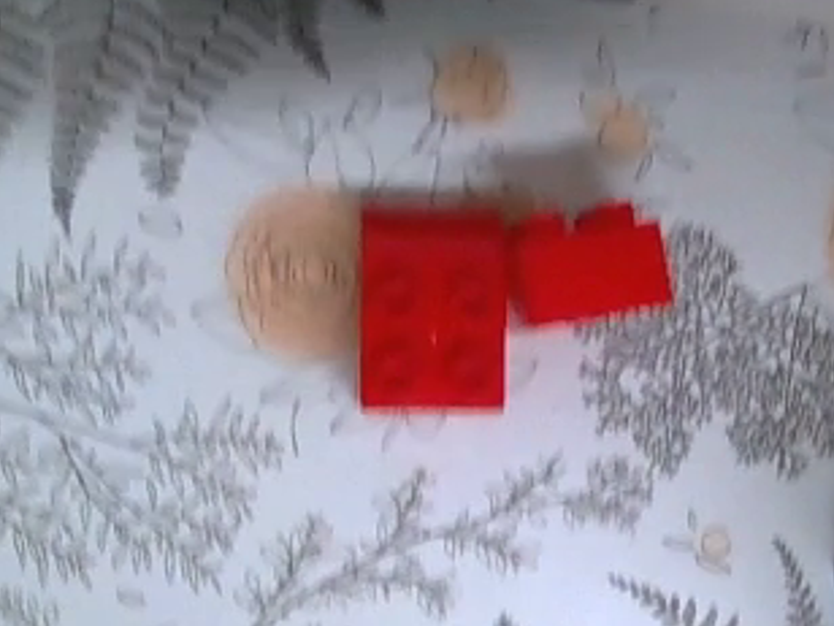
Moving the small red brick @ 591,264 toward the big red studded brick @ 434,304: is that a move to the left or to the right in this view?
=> left
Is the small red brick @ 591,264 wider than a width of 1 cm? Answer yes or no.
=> yes
